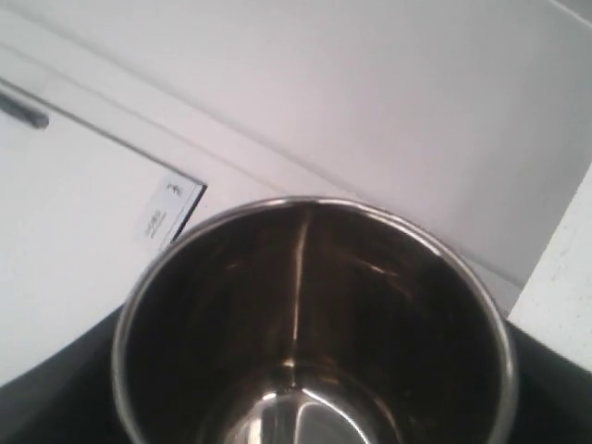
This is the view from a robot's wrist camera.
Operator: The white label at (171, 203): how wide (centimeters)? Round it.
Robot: It measures about 7cm.
